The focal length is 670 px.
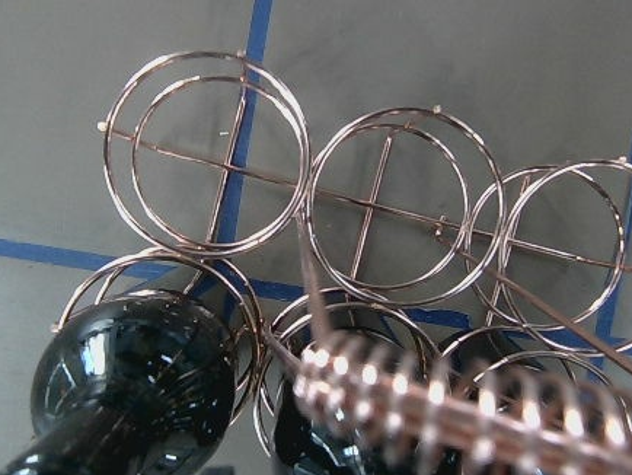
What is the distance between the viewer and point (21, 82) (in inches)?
15.21

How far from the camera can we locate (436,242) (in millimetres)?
400

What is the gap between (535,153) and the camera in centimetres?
39.7

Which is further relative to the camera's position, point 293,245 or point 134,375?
point 293,245

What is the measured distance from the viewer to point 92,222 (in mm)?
394

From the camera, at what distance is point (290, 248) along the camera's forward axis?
39.6cm

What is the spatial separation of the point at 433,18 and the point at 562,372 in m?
0.214

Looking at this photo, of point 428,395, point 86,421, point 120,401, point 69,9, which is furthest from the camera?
point 69,9

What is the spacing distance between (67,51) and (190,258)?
6.02 inches

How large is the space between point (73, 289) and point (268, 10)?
196 mm

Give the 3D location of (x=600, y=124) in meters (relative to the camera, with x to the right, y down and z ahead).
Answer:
(0.170, -0.068, 0.397)

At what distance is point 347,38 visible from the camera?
38.9 centimetres

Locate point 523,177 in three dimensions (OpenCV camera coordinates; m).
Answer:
(0.123, -0.036, 0.395)

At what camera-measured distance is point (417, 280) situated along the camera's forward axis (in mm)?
395

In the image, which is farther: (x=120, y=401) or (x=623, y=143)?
(x=623, y=143)

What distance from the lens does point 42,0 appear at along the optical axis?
1.257 ft

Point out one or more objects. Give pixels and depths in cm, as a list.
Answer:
- wine basket (377, 201): 39.7 cm
